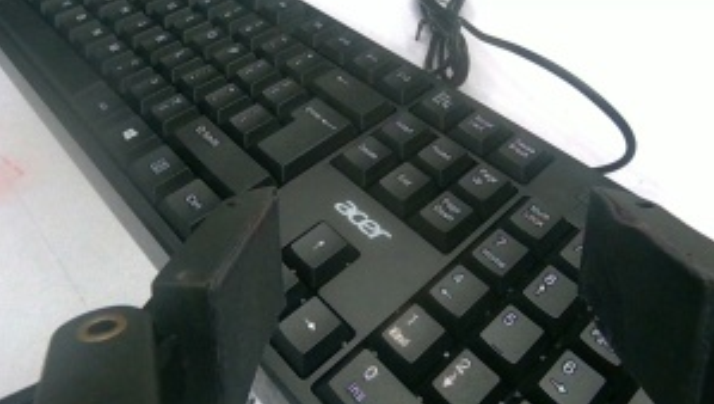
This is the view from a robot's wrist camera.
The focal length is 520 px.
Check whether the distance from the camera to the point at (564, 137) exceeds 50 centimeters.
no
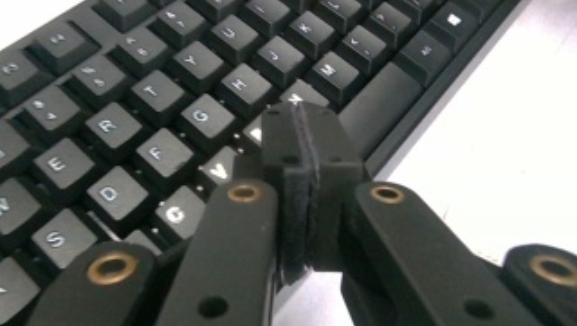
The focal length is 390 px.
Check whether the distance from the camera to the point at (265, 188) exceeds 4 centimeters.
yes
